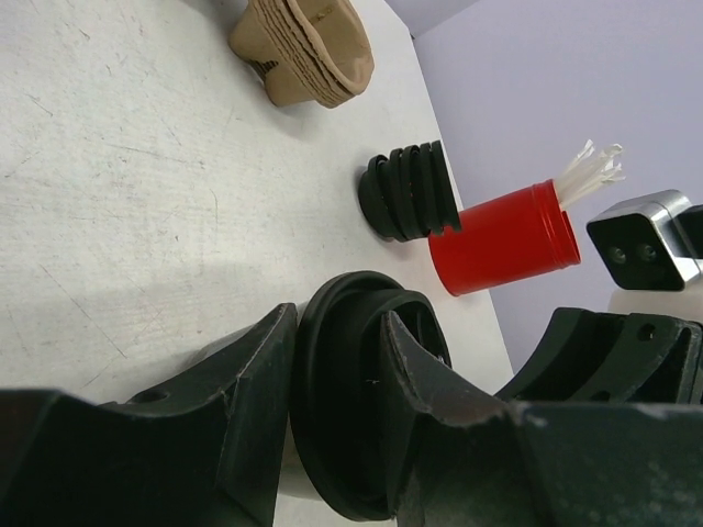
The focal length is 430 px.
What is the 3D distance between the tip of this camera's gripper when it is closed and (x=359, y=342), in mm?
13

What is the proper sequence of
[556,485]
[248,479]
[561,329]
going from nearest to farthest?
[556,485] → [248,479] → [561,329]

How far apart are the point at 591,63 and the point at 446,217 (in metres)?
0.526

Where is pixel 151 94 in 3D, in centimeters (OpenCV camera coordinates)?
(-10.8, -9.4, 23.3)

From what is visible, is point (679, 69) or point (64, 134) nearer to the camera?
point (64, 134)

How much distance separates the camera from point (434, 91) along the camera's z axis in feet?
2.733

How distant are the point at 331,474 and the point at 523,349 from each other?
690 mm

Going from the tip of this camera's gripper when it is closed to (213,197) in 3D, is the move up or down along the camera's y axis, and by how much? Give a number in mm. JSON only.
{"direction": "up", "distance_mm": 59}

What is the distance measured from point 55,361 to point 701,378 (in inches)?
9.36

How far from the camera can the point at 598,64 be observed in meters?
0.690

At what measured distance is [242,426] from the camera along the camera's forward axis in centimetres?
8.5

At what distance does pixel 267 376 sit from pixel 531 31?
0.846 metres

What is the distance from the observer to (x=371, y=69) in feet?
1.100

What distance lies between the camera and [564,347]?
20.0 centimetres

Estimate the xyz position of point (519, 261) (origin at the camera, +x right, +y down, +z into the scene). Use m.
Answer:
(0.196, -0.008, 0.498)

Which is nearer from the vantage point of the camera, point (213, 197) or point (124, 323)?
point (124, 323)

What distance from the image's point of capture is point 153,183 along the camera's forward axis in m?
0.219

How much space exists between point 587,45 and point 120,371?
82.0cm

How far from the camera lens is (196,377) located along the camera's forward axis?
0.086m

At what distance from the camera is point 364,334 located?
0.473ft

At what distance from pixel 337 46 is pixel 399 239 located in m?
0.177

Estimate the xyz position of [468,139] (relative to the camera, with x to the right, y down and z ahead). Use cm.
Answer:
(22.1, -23.8, 79.8)

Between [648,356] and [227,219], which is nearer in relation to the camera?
[648,356]

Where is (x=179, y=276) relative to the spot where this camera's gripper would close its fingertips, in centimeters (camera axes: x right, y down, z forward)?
(-8.0, -1.3, 6.8)

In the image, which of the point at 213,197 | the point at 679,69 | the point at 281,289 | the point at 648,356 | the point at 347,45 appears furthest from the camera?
the point at 679,69

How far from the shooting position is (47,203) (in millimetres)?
173

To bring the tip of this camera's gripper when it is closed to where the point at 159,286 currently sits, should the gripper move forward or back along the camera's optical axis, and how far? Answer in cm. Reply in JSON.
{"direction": "forward", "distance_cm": 5.7}
